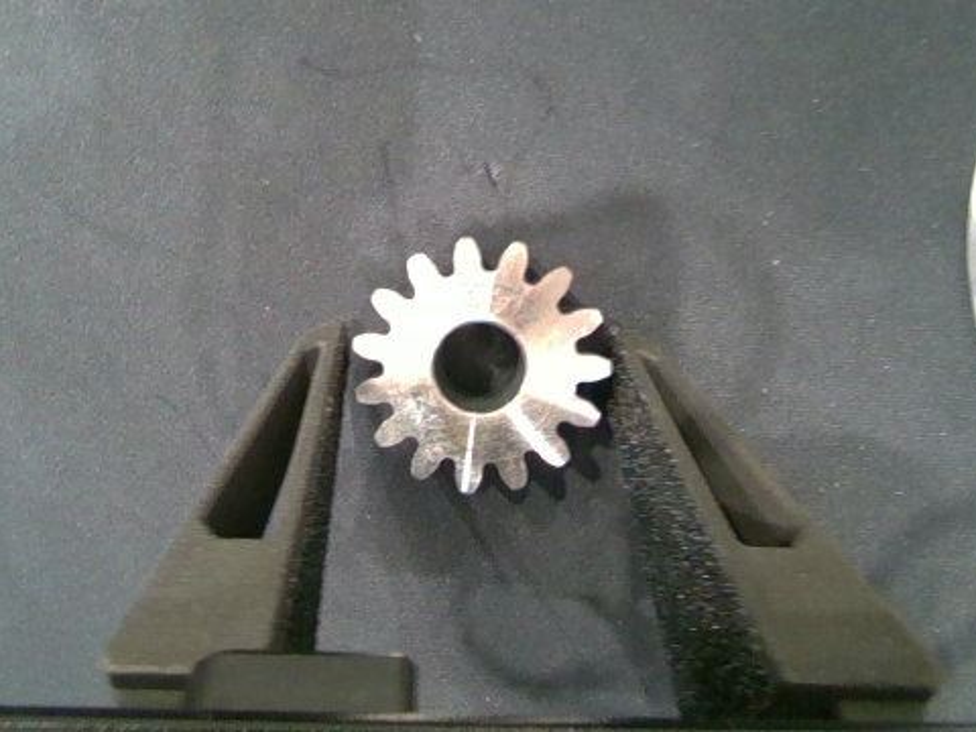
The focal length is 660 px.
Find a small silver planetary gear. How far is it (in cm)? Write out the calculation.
Position in the image: (462, 409)
Edge pixels: (472, 240), (490, 463)
Span in the image = sqrt((490 - 472)^2 + (463 - 240)^2) = 224 px
Physical span ≈ 3.8 cm
Distance = focal length * physical span / span in the image = 660 * 3.8 / 224 = 11.2 cm
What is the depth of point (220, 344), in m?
0.136
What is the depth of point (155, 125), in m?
0.132
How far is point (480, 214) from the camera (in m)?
0.129
